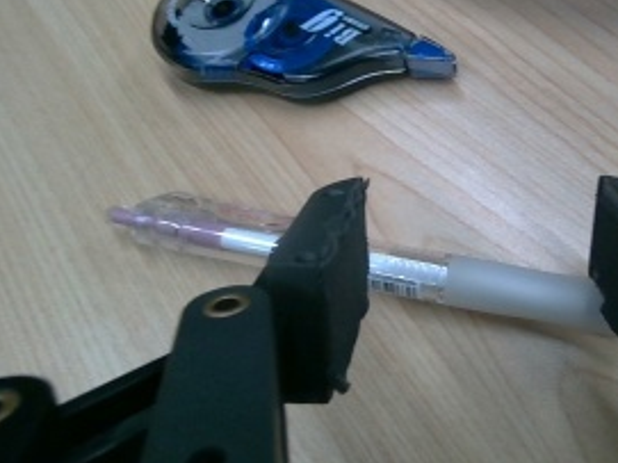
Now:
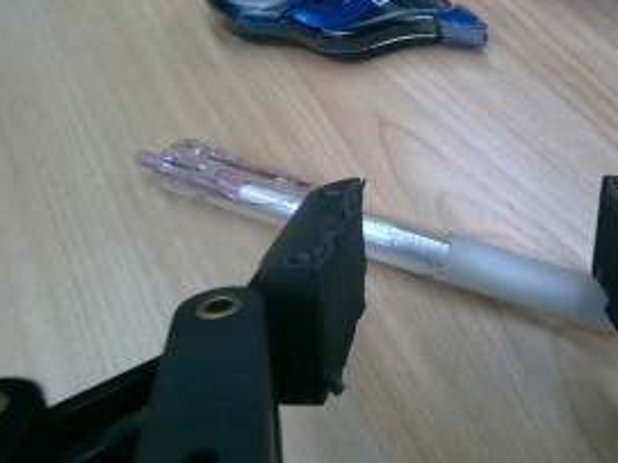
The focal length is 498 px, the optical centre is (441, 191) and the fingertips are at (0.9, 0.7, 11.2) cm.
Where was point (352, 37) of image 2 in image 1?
[317, 80]
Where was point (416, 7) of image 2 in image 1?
[380, 43]
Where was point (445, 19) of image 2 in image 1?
[412, 53]
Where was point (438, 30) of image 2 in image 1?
[406, 64]
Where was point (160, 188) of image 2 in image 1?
[136, 244]
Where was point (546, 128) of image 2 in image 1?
[527, 158]
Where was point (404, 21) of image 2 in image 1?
[370, 58]
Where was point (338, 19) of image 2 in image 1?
[300, 62]
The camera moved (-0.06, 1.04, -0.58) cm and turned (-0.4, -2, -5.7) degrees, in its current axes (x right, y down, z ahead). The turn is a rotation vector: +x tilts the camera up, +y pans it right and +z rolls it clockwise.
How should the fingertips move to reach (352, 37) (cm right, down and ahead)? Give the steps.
Match in image 1: (317, 80)
Lens distortion: small
With the camera's turn undone = (317, 80) rotated by (0.4, 2, 5.7) degrees = (347, 66)
Disparity in y = 66 - 37 = 29 px
Pixels from centre = 66 - 191 = -125 px
Depth = (focal length * move down - pixels from centre * move ahead) / disparity = (498 * 1.04 - (-125) * (-0.58)) / 29 = (517.92 - 72.5) / 29 = 445.42 / 29 = 15.4 cm
Right of the camera = (x - centre x) * depth / focal length = (352 - 441) * 15.4 / 498 = -2.8 cm
Down from the camera = (y - centre y) * depth / focal length = (37 - 191) * 15.4 / 498 = -4.8 cm
From the fingertips = (right, down, depth) - fingertips = (-2.8, -4.8, 15.4) - (0.9, 0.7, 11.2) = (-3.7, -5.5, 4.2) cm
If I closed now, would that point be between the fingertips? no
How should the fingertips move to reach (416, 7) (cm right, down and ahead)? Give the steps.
Match in image 1: (380, 43)
Lens distortion: small
With the camera's turn undone = (380, 43) rotated by (0.4, 2, 5.7) degrees = (413, 35)
Disparity in y = 35 - 7 = 28 px
Pixels from centre = 35 - 191 = -156 px
Depth = (focal length * move down - pixels from centre * move ahead) / disparity = (498 * 1.04 - (-156) * (-0.58)) / 28 = (517.92 - 90.48) / 28 = 427.44 / 28 = 15.3 cm
Right of the camera = (x - centre x) * depth / focal length = (416 - 441) * 15.3 / 498 = -0.8 cm
Down from the camera = (y - centre y) * depth / focal length = (7 - 191) * 15.3 / 498 = -5.7 cm
From the fingertips = (right, down, depth) - fingertips = (-0.8, -5.7, 15.3) - (0.9, 0.7, 11.2) = (-1.7, -6.4, 4.1) cm
If I closed now, would that point be between the fingertips? no
